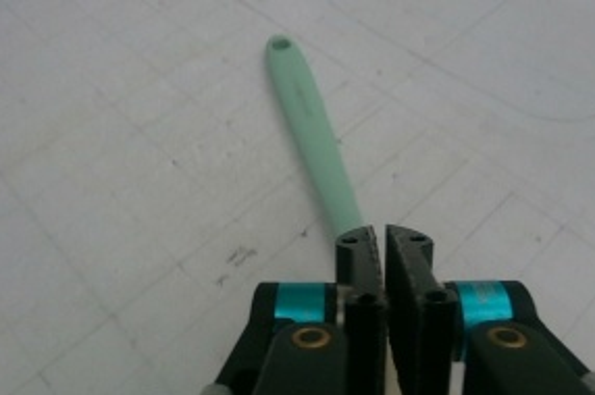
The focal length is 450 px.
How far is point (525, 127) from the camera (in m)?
0.165
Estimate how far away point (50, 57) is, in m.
0.194
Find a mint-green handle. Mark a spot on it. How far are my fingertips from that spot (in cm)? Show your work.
Where the fingertips would meet: at (368, 275), depth ≈ 11.2 cm
Mint-green handle: at (288, 67), depth ≈ 18.4 cm
Forward = object depth - fingertip depth = 18.4 - 11.2 = 7.2 cm
Right of the fingertips ≈ -2.7 cm
Down from the fingertips ≈ -8.0 cm
Straight-line distance = √(forward² + right² + down²) = √(7.2² + (-2.7)² + (-8.0)²) = 11.1 cm
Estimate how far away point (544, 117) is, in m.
0.167
